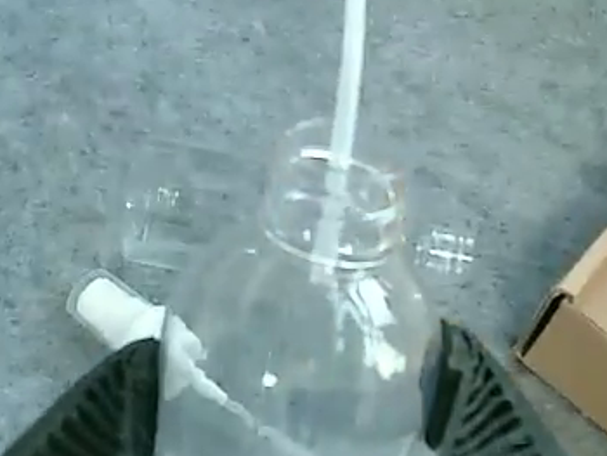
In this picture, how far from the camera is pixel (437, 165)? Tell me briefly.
Measured from the camera, pixel (437, 165) is 0.301 metres away.
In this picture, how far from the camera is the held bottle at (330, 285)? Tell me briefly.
Measured from the camera, the held bottle at (330, 285) is 0.146 metres away.
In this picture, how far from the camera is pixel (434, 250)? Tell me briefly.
Measured from the camera, pixel (434, 250) is 0.277 metres away.
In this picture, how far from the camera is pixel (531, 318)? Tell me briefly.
Measured from the camera, pixel (531, 318) is 0.264 metres away.
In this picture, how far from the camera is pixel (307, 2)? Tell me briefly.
Measured from the camera, pixel (307, 2) is 0.352 metres away.
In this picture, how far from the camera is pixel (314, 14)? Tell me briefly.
Measured from the camera, pixel (314, 14) is 0.348 metres away.
